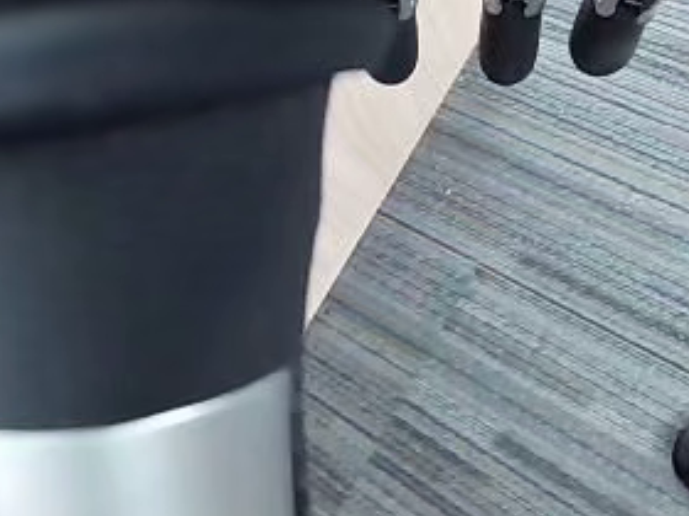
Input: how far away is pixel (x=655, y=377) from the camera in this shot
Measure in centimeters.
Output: Approximately 55.6 cm.
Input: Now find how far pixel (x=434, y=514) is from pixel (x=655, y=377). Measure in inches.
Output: Approximately 8.2 in.
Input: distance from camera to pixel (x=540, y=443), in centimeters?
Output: Approximately 58.0 cm.
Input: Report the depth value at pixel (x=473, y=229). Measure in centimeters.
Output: Approximately 64.7 cm.
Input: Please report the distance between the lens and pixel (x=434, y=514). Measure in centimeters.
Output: Approximately 59.9 cm.
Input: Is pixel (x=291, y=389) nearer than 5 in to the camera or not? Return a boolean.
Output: True
